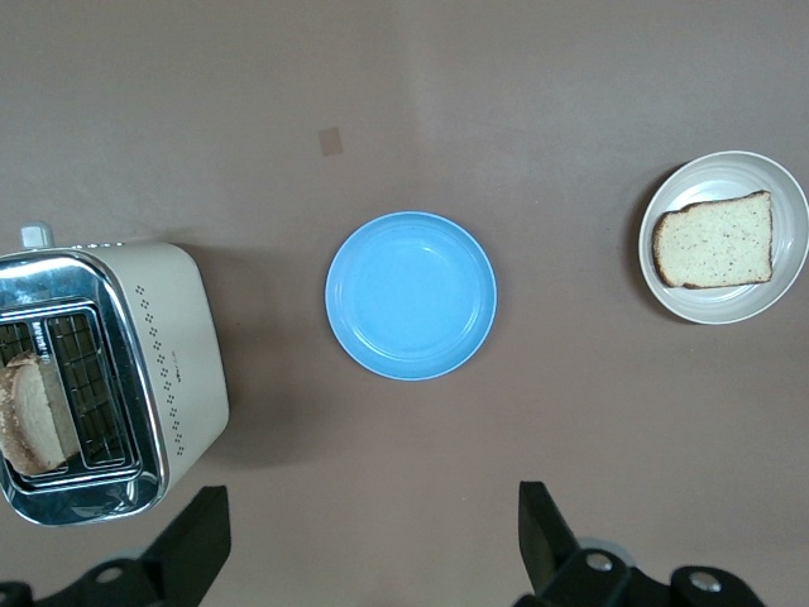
(1) As the camera sees it, are both 'the gripper isn't left of the toaster' and 'the toaster isn't right of the gripper' true?
Solution: Yes.
(2) The toaster lands on which side, right or left, if the image is flipped side-to-side?
Solution: Right.
